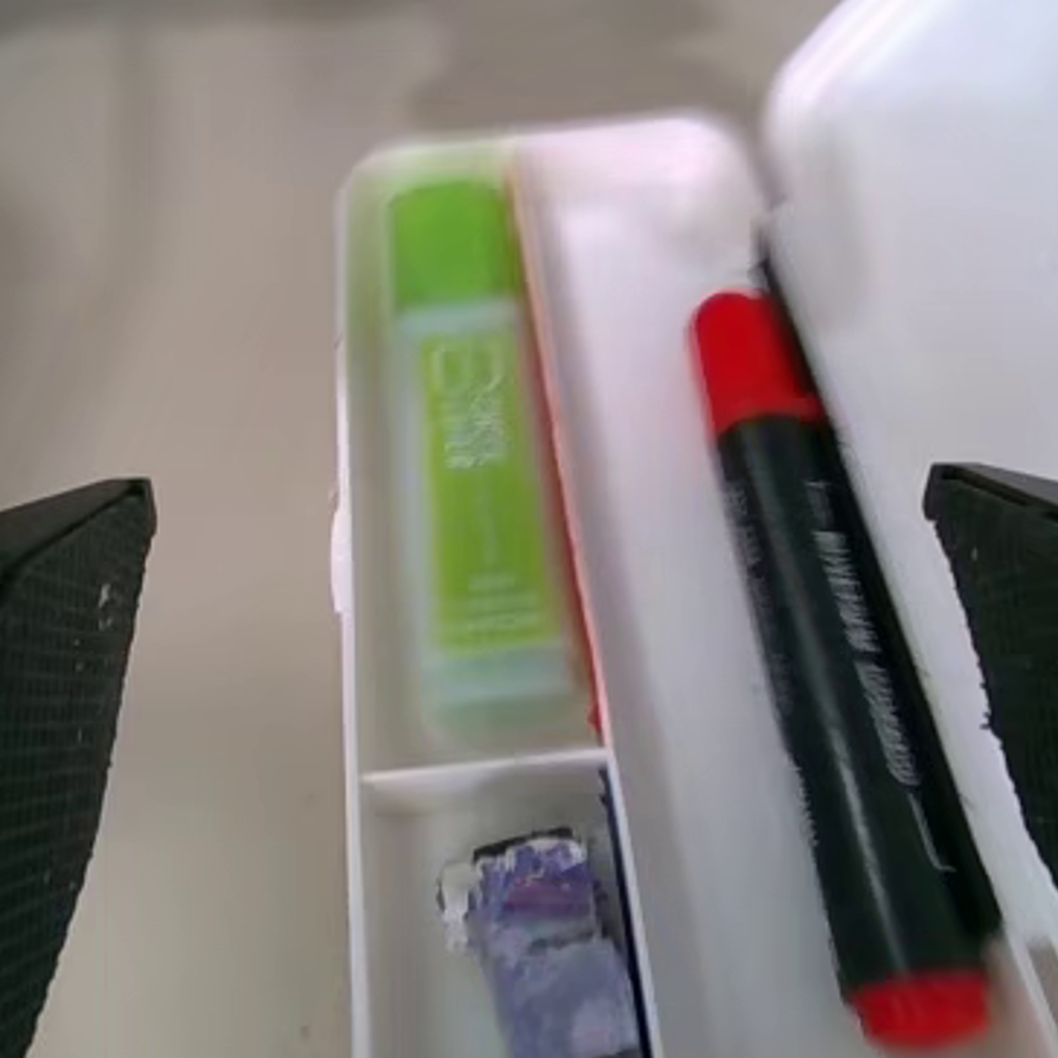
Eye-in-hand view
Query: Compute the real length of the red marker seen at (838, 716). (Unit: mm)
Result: 131 mm
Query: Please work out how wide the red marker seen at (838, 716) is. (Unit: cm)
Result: 2.2 cm
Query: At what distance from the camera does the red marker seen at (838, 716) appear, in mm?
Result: 171 mm
